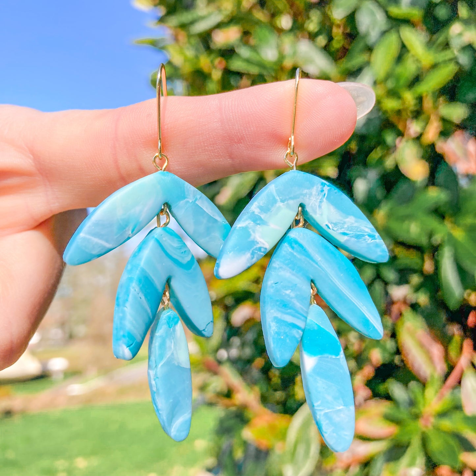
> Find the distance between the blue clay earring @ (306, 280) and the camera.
About 124 millimetres
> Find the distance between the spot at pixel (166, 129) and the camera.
About 138 millimetres
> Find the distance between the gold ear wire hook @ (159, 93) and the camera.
About 133 millimetres
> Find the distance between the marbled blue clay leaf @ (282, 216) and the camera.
About 124 millimetres
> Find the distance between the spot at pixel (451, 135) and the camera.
About 142 millimetres
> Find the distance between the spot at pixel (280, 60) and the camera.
About 144 millimetres
